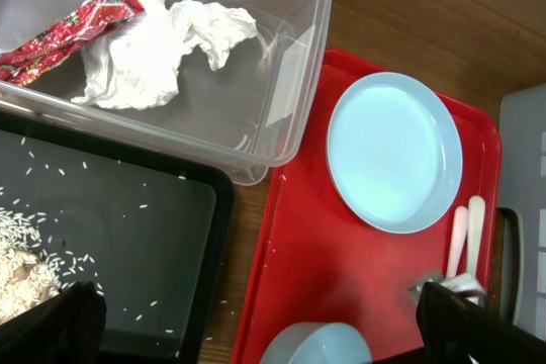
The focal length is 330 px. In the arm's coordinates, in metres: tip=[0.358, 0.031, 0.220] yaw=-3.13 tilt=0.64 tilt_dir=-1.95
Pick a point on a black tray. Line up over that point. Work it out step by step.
Black tray: pixel (156, 248)
Going straight down, the gripper lands at: (194, 246)
Error right in the image ≈ -0.035 m
Error up in the image ≈ -0.002 m
Image right, in the arm's axes = (cos(yaw), sin(yaw)) = (cos(-3.13), sin(-3.13)) = (-1.000, -0.012)
Image up, in the arm's axes = (-sin(yaw), cos(yaw)) = (0.012, -1.000)
Move = error right * image right + error up * image up = -0.035 * (-1.000, -0.012) + (-0.002) * (0.012, -1.000) = (0.035, 0.002) m
Goal = tip + move = (0.358, 0.031) + (0.035, 0.002) = (0.393, 0.033) m
Length of the move = sqrt(0.035^2 + 0.002^2) = 0.035 m
Lined up before the move (within 0.02 m)? 0.035 >= 0.02, so no
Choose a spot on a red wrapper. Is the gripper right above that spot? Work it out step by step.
Red wrapper: pixel (16, 66)
Going straight down, the gripper lands at: (194, 246)
Error right in the image ≈ -0.151 m
Error up in the image ≈ 0.147 m
Image right, in the arm's axes = (cos(yaw), sin(yaw)) = (cos(-3.13), sin(-3.13)) = (-1.000, -0.012)
Image up, in the arm's axes = (-sin(yaw), cos(yaw)) = (0.012, -1.000)
Move = error right * image right + error up * image up = -0.151 * (-1.000, -0.012) + 0.147 * (0.012, -1.000) = (0.153, -0.145) m
Goal = tip + move = (0.358, 0.031) + (0.153, -0.145) = (0.511, -0.114) m
Length of the move = sqrt(0.153^2 + (-0.145)^2) = 0.211 m
Lined up (within 0.02 m)? 0.211 >= 0.02, so no
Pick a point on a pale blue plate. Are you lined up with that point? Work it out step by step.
Pale blue plate: pixel (394, 155)
Going straight down, the gripper lands at: (194, 246)
Error right in the image ≈ 0.230 m
Error up in the image ≈ 0.106 m
Image right, in the arm's axes = (cos(yaw), sin(yaw)) = (cos(-3.13), sin(-3.13)) = (-1.000, -0.012)
Image up, in the arm's axes = (-sin(yaw), cos(yaw)) = (0.012, -1.000)
Move = error right * image right + error up * image up = 0.230 * (-1.000, -0.012) + 0.106 * (0.012, -1.000) = (-0.229, -0.109) m
Goal = tip + move = (0.358, 0.031) + (-0.229, -0.109) = (0.129, -0.078) m
Length of the move = sqrt((-0.229)^2 + (-0.109)^2) = 0.254 m
Lined up (within 0.02 m)? 0.254 >= 0.02, so no
